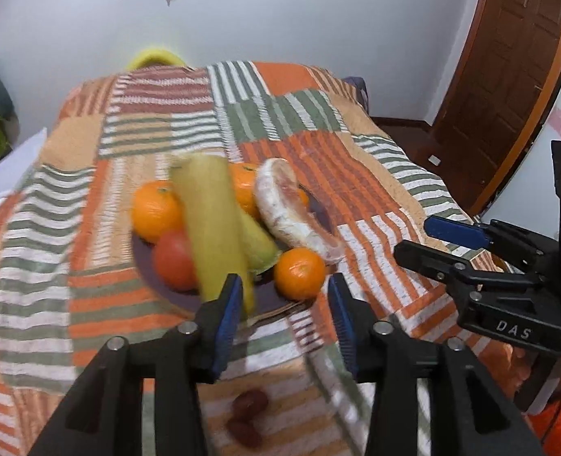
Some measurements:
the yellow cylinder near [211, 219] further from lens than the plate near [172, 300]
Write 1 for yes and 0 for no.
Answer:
0
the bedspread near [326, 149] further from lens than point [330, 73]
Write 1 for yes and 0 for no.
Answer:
0
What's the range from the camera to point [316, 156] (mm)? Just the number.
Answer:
341
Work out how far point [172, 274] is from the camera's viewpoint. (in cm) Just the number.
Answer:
16.6
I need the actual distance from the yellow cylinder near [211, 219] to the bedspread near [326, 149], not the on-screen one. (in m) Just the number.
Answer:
0.265
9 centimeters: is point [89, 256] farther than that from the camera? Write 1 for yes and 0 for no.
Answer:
1
